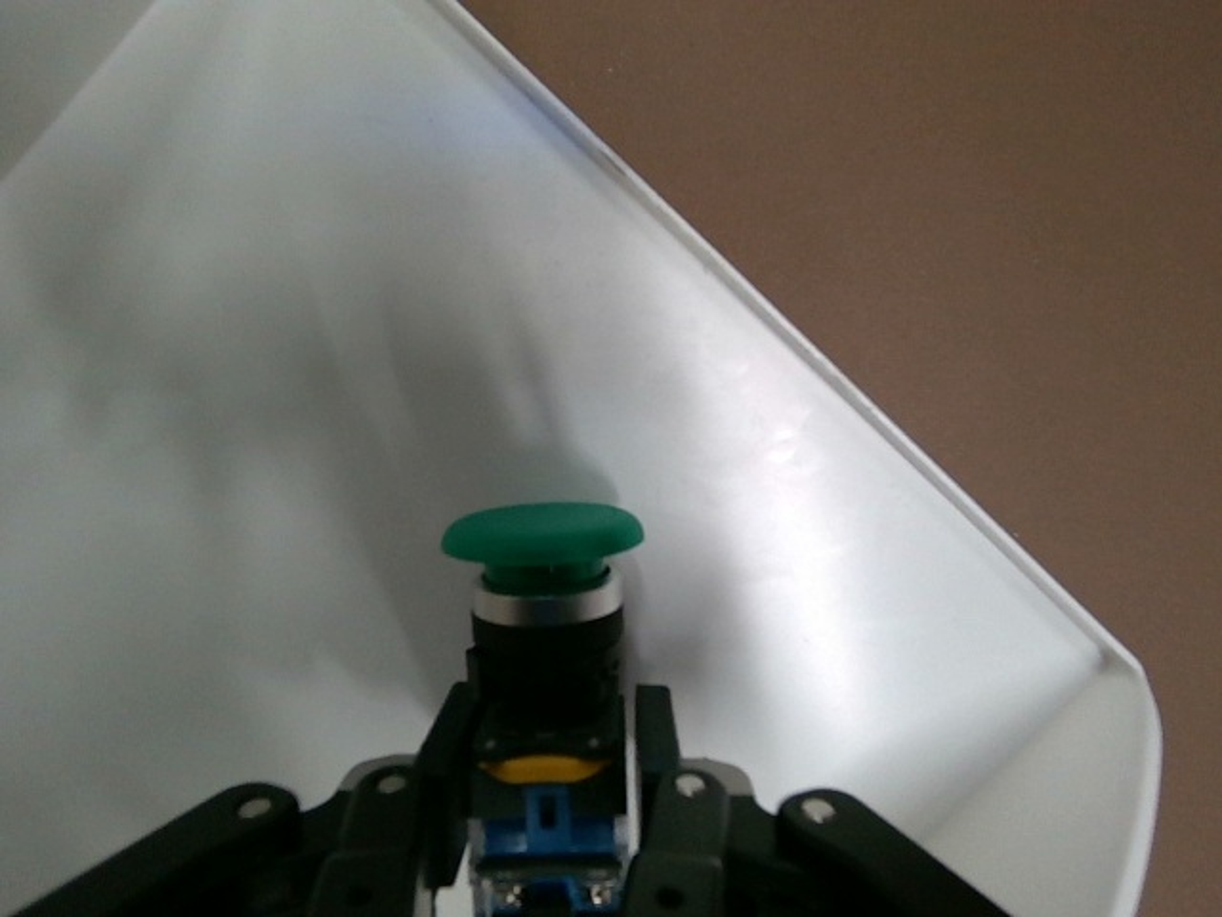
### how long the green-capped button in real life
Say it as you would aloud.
four centimetres

